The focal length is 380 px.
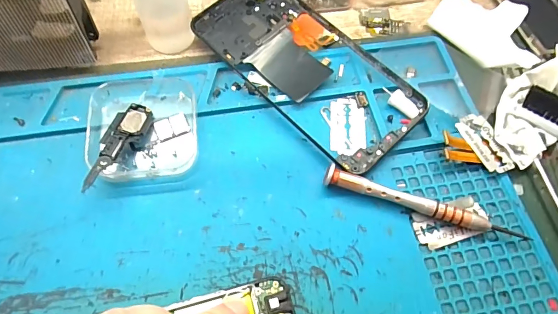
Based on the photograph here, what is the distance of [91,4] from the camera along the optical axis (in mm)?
302

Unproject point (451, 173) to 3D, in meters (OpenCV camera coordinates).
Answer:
(0.107, 0.010, 0.236)

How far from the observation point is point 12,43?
0.774 feet

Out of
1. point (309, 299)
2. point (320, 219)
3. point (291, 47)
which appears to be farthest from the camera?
point (291, 47)

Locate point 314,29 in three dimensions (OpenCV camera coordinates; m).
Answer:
(0.025, -0.090, 0.271)

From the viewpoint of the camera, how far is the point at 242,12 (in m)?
0.276

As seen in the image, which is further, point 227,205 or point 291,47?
point 291,47

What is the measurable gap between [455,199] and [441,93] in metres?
0.079

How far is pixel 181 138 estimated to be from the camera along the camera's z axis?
23.6cm

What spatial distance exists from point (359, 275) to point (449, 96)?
142mm

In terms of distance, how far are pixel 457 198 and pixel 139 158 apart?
19.1 cm

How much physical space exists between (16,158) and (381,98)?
0.233 meters

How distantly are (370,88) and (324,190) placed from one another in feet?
0.269

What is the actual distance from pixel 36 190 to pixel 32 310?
68 mm

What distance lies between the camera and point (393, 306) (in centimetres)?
19.8

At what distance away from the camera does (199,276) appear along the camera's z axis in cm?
20.2

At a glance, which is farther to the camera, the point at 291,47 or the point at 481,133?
the point at 291,47

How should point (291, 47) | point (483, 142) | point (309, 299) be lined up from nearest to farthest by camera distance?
point (309, 299) → point (483, 142) → point (291, 47)

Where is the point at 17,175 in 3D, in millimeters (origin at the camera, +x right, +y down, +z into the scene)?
(-155, 11, 226)

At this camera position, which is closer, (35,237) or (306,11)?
(35,237)

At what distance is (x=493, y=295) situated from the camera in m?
0.202

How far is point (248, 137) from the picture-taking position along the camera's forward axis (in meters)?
0.244

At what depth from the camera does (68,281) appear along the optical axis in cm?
19.9
